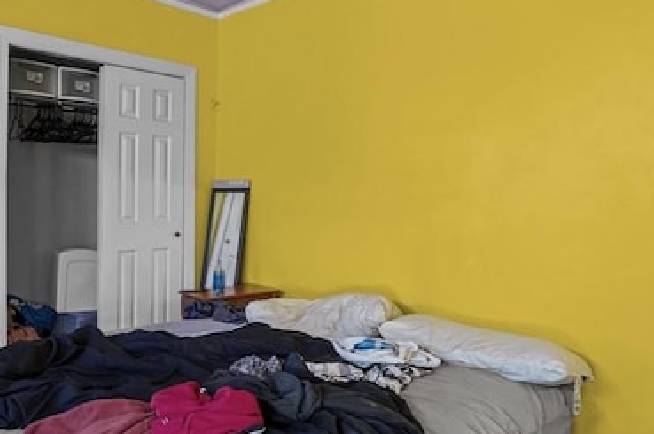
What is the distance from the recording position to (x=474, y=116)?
2911 mm

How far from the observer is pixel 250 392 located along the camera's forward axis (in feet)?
5.48

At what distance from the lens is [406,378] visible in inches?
86.3

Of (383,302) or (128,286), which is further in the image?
(128,286)

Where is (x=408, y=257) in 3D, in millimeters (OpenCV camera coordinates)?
(436, 217, 3186)

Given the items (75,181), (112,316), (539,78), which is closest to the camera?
(539,78)

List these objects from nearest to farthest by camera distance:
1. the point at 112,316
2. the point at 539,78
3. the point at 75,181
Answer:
the point at 539,78 → the point at 112,316 → the point at 75,181

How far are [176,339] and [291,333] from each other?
52 centimetres

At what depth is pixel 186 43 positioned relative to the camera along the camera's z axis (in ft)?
13.2

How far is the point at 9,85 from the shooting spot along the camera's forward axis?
11.5 ft

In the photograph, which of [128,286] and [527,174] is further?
[128,286]

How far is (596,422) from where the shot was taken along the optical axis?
8.61ft

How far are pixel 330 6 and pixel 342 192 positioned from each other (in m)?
1.17

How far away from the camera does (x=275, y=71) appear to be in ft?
12.6

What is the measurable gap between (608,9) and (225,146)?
2652 mm

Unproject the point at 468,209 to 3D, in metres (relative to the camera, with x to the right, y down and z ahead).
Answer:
(0.71, -0.04, 2.95)

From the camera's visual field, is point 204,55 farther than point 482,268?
Yes

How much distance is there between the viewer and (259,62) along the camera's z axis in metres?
3.97

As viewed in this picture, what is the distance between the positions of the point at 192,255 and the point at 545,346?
8.50 ft

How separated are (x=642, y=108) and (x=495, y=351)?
1.17m

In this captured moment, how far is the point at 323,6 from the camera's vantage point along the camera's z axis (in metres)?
3.54

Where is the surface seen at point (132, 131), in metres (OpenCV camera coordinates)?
(-1.34, -0.58, 3.78)

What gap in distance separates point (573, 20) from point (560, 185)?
737mm
